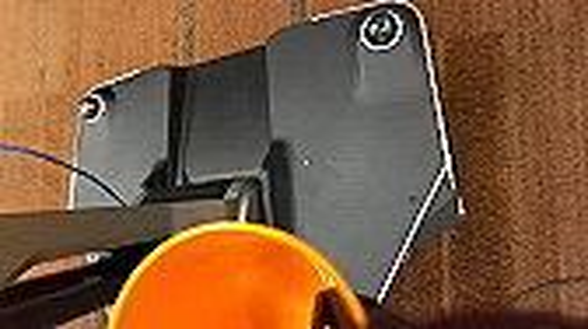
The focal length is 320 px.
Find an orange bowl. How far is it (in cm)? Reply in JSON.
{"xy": [229, 281], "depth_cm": 15.9}
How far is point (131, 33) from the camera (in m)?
0.95
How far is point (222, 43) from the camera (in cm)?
83.8
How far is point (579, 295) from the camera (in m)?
0.55
